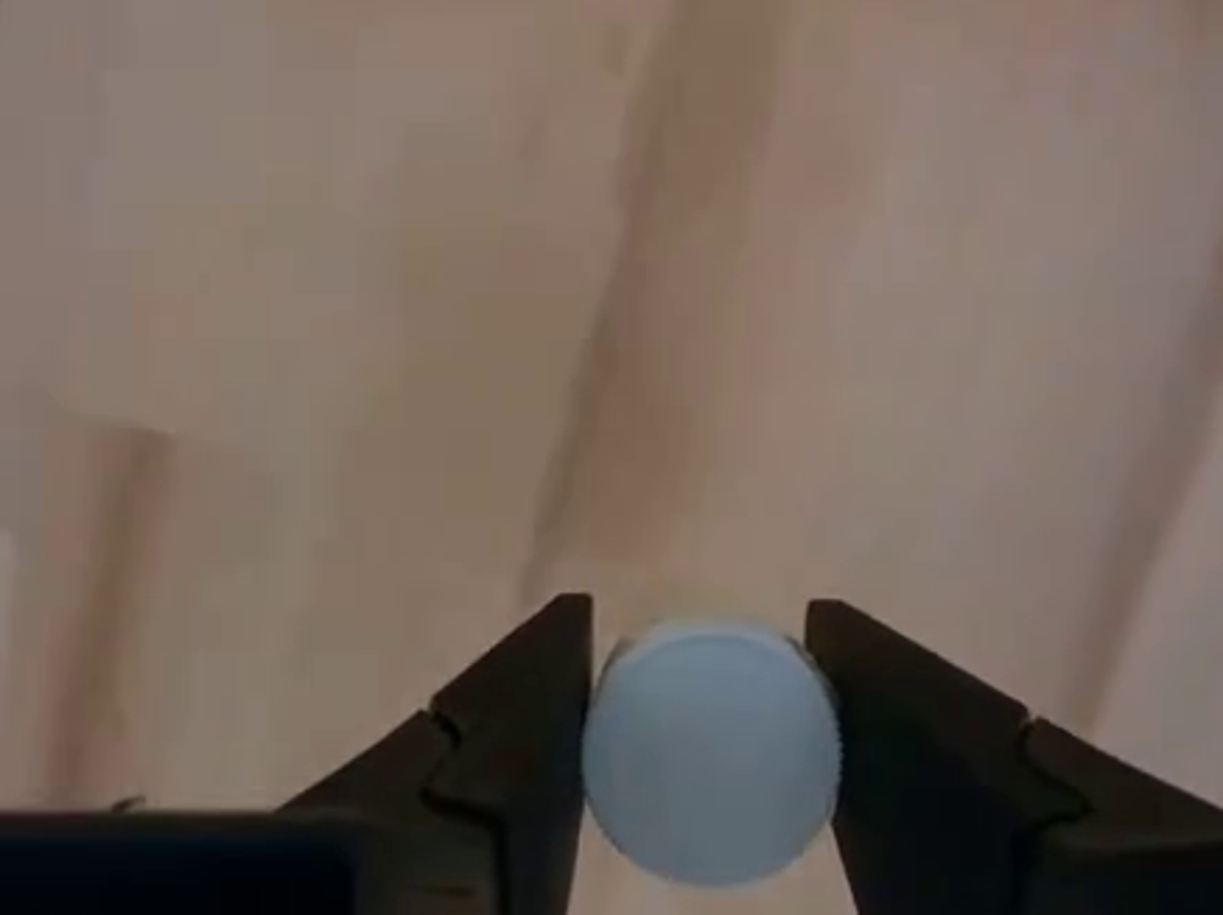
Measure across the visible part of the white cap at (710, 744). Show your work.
Actual span ≈ 2.8 cm
Opposite edges: (710, 625), (710, 885)
Span in pixels = 885 - 625 = 260 px
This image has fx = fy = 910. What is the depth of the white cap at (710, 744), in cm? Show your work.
Distance from the camera = focal length * actual span / span in pixels = 910 * 2.8 / 260 = 9.8 cm
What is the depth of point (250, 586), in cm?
18.3
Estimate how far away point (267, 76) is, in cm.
16.4
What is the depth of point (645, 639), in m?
0.094
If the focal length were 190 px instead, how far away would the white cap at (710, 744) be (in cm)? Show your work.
Distance from the camera = focal length * actual span / span in pixels = 190 * 2.8 / 260 = 2.0 cm
